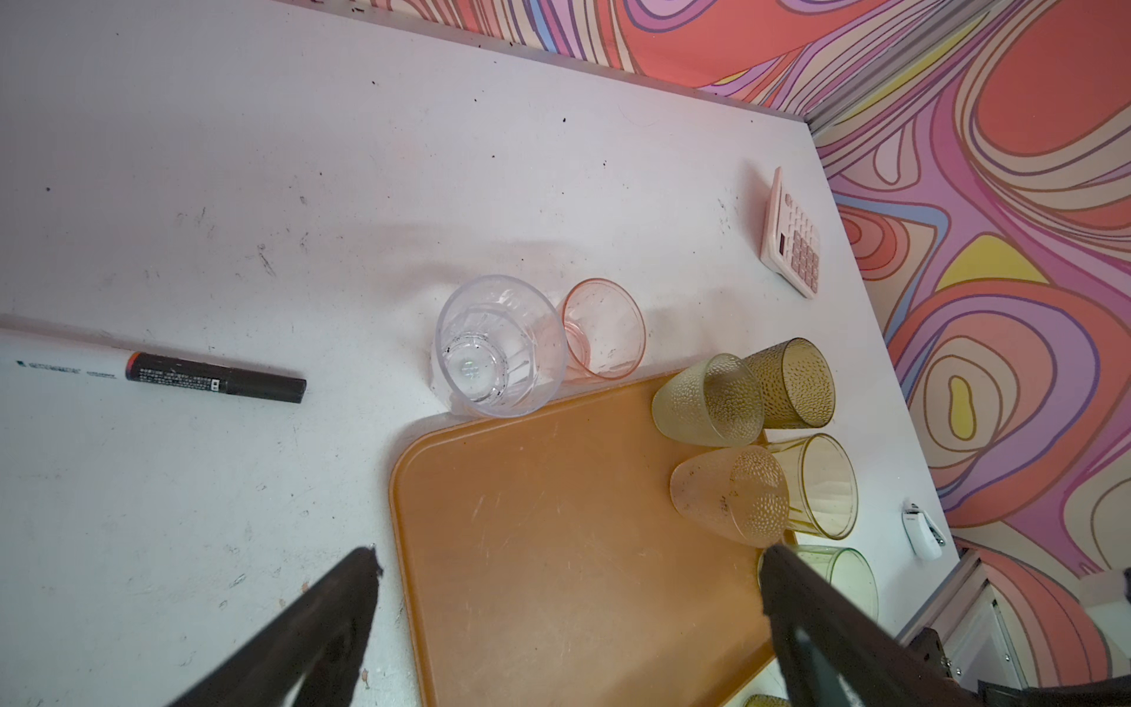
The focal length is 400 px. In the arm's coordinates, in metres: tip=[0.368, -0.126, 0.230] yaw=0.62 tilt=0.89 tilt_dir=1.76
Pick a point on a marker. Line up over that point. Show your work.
Marker: pixel (115, 359)
Where the gripper would land: (422, 519)
Offset right in the picture ≈ -0.168 m
Offset up in the picture ≈ 0.081 m
Picture right, in the arm's axes = (cos(yaw), sin(yaw)) = (cos(0.62), sin(0.62)) = (0.814, 0.581)
Picture up, in the arm's axes = (-sin(yaw), cos(yaw)) = (-0.581, 0.814)
Move = offset right × picture right + offset up × picture up = -0.168 × (0.814, 0.581) + 0.081 × (-0.581, 0.814) = (-0.184, -0.032) m
Target = tip + move = (0.368, -0.126) + (-0.184, -0.032) = (0.184, -0.158) m
Length of the move = √((-0.184)² + (-0.032)²) = 0.187 m
Lined up already (within 0.02 m)? 0.187 ≥ 0.02, so no
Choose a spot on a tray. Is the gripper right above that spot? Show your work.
Tray: pixel (575, 597)
Where the gripper would land: (422, 519)
Offset right in the picture ≈ 0.121 m
Offset up in the picture ≈ -0.058 m
Picture right, in the arm's axes = (cos(yaw), sin(yaw)) = (cos(0.62), sin(0.62)) = (0.814, 0.581)
Picture up, in the arm's axes = (-sin(yaw), cos(yaw)) = (-0.581, 0.814)
Move = offset right × picture right + offset up × picture up = 0.121 × (0.814, 0.581) + (-0.058) × (-0.581, 0.814) = (0.132, 0.023) m
Target = tip + move = (0.368, -0.126) + (0.132, 0.023) = (0.500, -0.103) m
Length of the move = √(0.132² + 0.023²) = 0.134 m
Lined up (within 0.02 m)? 0.134 ≥ 0.02, so no
